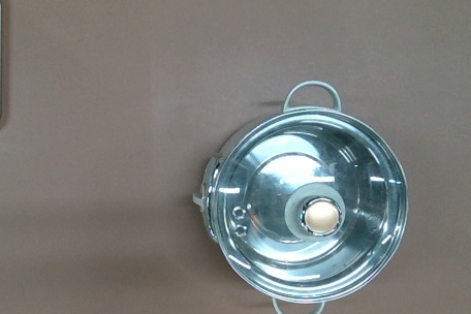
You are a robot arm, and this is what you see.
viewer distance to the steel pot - 45.3cm.
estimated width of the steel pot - 24.2cm.
